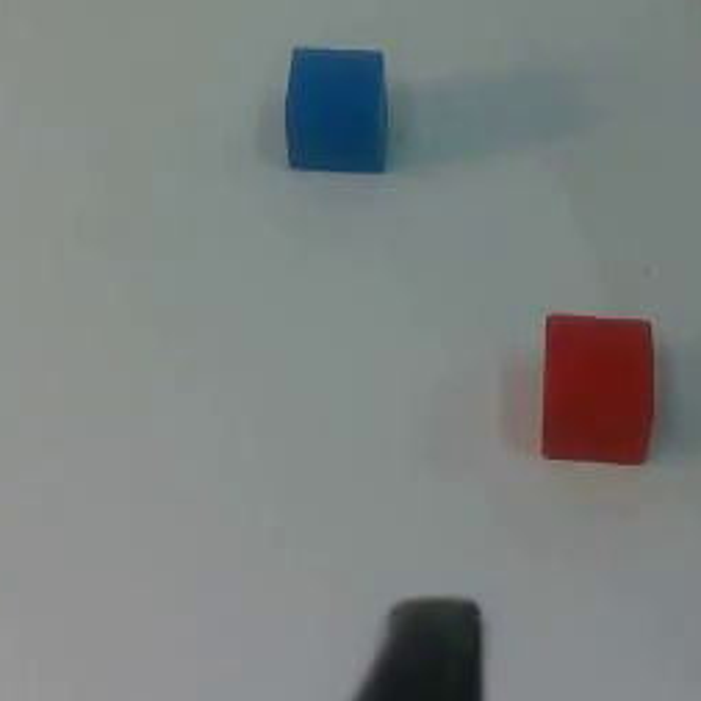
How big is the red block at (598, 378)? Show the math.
Actual size: about 3.9 cm
Opposite edges: (598, 317), (598, 461)
Apparent size = 461 - 317 = 144 px
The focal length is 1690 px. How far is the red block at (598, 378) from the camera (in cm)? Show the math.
Depth = focal length * actual size / apparent size = 1690 * 3.9 / 144 = 45.8 cm
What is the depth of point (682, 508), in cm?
45.6
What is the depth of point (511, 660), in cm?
42.6
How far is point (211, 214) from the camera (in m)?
0.523
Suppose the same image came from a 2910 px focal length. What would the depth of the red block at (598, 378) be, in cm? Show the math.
Depth = focal length * actual size / apparent size = 2910 * 3.9 / 144 = 78.8 cm
